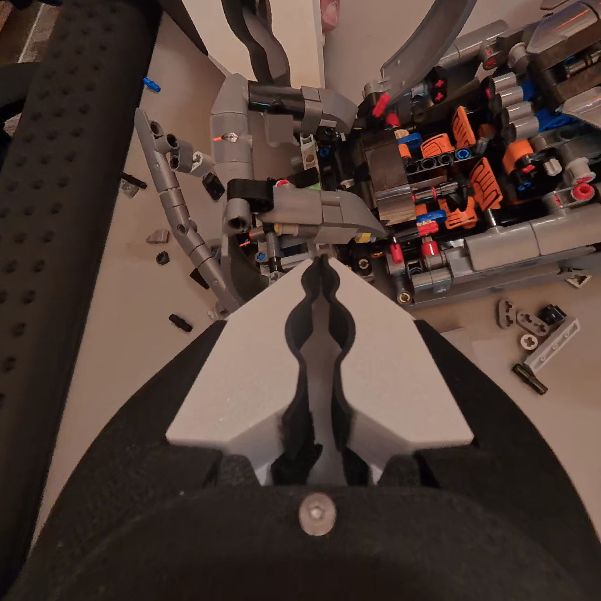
I want to know how far the curved grey strip at 182,205 is from the camera. 6.3 in.
What is the distance between the camera and the spot at pixel 51,170? 9.8 in.
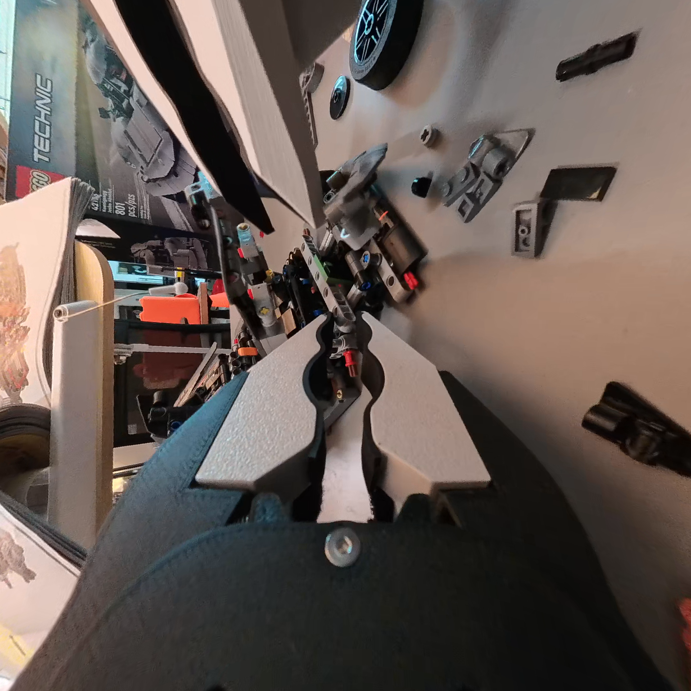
I want to know how far the wheel at 385,41 is from the camera. 5.3 in.
What is the distance between the camera and the spot at pixel 209,237? 17.1 in.
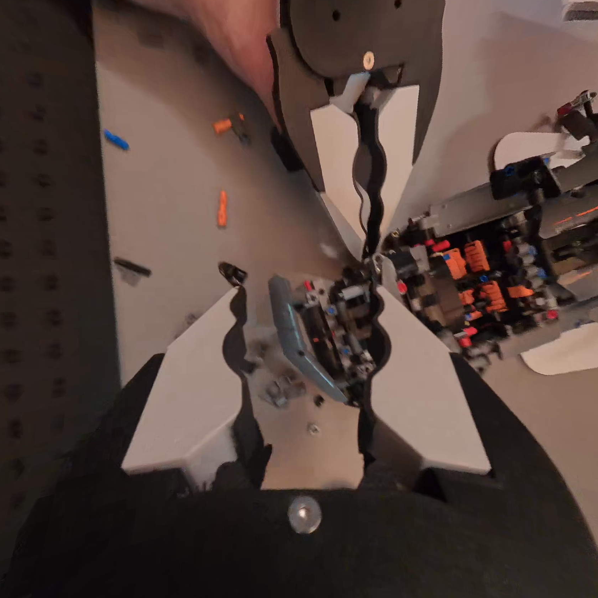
I want to know how far the blue pin at 115,139 is from the camera. 8.5 in.
What is the distance between the camera and the spot at pixel 532,318? 7.7 in.
